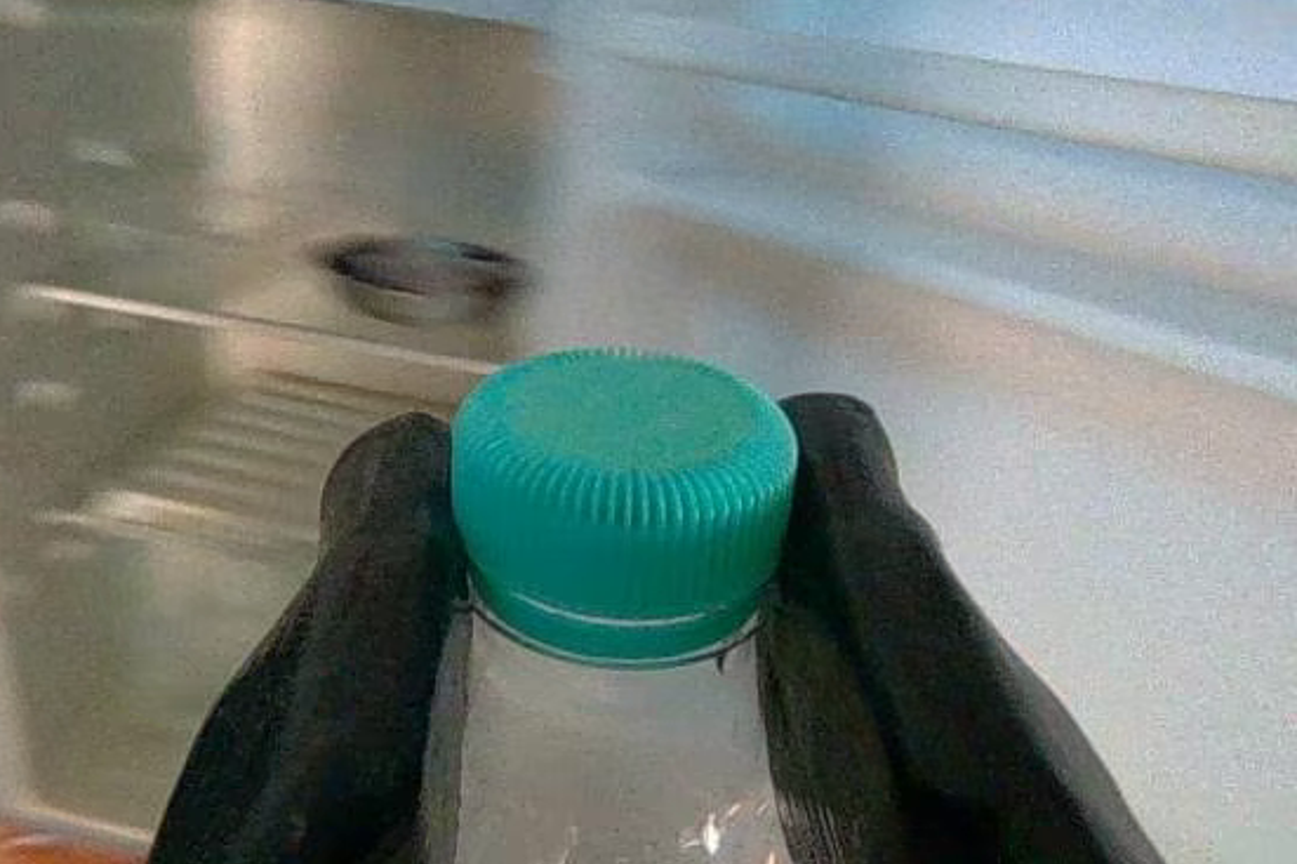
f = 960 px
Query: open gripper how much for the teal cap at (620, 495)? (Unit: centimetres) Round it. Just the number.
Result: 3
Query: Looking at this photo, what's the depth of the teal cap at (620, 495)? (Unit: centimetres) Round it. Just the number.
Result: 7
